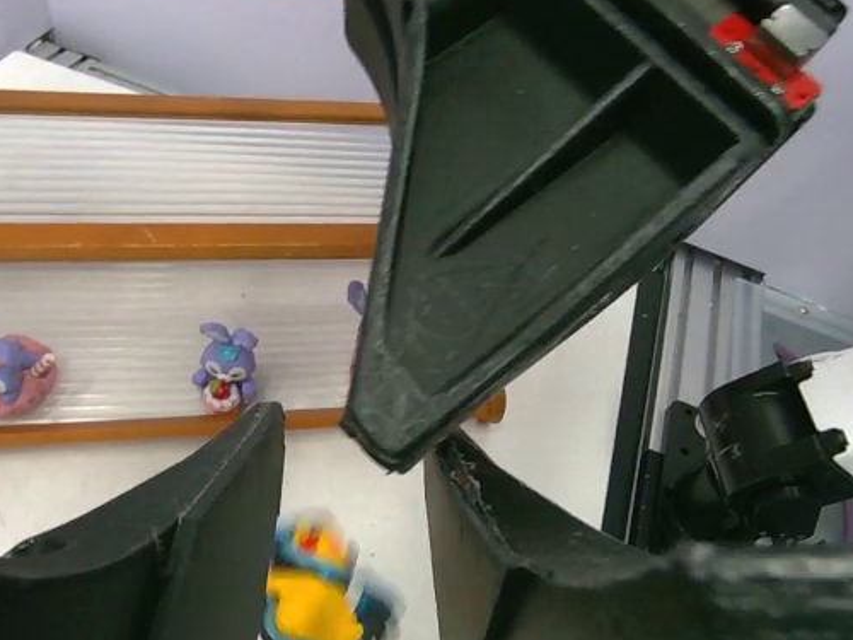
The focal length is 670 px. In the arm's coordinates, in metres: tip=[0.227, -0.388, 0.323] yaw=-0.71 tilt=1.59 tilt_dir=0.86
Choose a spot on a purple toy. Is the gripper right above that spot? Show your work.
Purple toy: at (227, 364)
Spot straight below the gripper: (350, 424)
Offset right in the picture ~ -0.062 m
Offset up in the picture ~ 0.201 m
Picture right, in the arm's axes = (cos(yaw), sin(yaw)) = (cos(-0.71), sin(-0.71)) = (0.758, -0.652)
Picture up, in the arm's axes = (-sin(yaw), cos(yaw)) = (0.652, 0.758)
Move = offset right * picture right + offset up * picture up = -0.062 * (0.758, -0.652) + 0.201 * (0.652, 0.758) = (0.084, 0.193) m
Goal = tip + move = (0.227, -0.388) + (0.084, 0.193) = (0.311, -0.195) m
Length of the move = sqrt(0.084**2 + 0.193**2) = 0.210 m
Lined up (within 0.02 m)? 0.210 >= 0.02, so no
